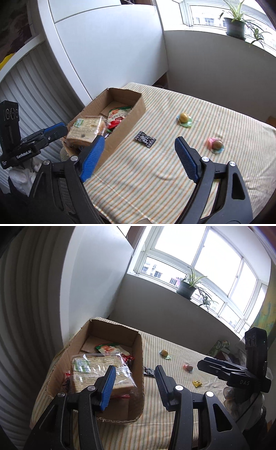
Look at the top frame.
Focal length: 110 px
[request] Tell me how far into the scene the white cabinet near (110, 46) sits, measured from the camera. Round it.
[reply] It's roughly 14 inches from the lens.
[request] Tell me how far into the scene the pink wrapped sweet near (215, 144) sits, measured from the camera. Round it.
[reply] It's roughly 7 inches from the lens.
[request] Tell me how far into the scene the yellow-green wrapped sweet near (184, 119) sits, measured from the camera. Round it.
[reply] It's roughly 10 inches from the lens.
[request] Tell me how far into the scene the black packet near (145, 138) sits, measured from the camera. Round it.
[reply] It's roughly 10 inches from the lens.
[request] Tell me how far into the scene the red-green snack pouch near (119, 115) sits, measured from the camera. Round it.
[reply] It's roughly 12 inches from the lens.
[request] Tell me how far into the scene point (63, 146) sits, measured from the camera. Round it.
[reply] It's roughly 9 inches from the lens.
